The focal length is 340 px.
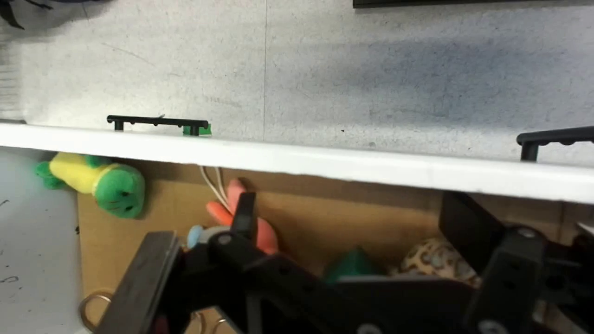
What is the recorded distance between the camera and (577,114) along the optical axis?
0.57m

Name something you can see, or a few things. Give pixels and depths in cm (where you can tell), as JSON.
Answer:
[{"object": "green block", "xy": [352, 264]}, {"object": "green-yellow toy", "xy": [100, 183], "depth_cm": 22.3}]

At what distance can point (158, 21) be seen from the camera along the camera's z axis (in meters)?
0.80

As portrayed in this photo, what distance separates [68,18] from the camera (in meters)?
0.87

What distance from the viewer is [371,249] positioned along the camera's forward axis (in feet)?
0.68

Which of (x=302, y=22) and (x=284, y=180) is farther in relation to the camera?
(x=302, y=22)

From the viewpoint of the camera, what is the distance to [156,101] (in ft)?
2.67

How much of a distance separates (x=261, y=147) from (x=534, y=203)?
14.4 centimetres

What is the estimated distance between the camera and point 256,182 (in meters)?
0.22

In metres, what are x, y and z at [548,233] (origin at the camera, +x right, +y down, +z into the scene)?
(0.130, 0.034, 0.175)

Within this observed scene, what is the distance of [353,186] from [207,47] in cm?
67.1

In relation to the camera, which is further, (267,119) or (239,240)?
(267,119)

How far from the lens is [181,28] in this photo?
782mm

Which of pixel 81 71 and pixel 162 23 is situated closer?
pixel 162 23

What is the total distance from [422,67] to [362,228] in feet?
1.70

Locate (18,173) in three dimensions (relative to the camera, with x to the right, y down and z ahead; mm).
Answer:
(-187, 4, 229)

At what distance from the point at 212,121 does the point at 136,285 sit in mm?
715

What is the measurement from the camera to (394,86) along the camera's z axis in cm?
64.9
